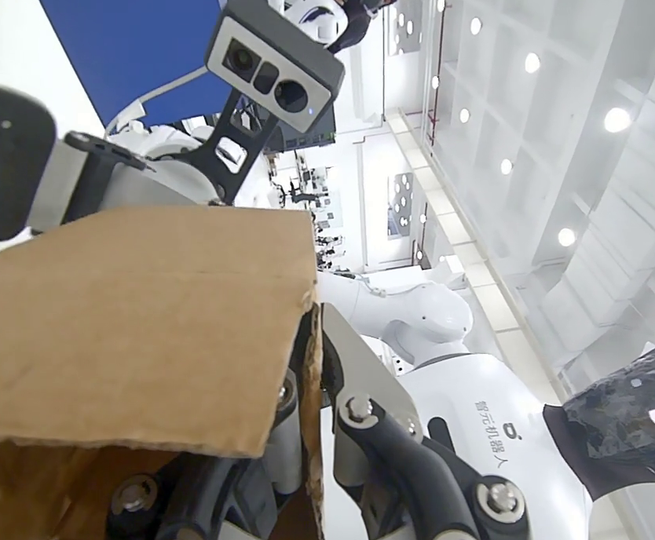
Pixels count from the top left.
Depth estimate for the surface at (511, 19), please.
Around 4.95m
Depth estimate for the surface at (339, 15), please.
Around 2.22m
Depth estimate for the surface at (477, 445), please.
Around 0.41m
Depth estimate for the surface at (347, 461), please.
Around 0.08m
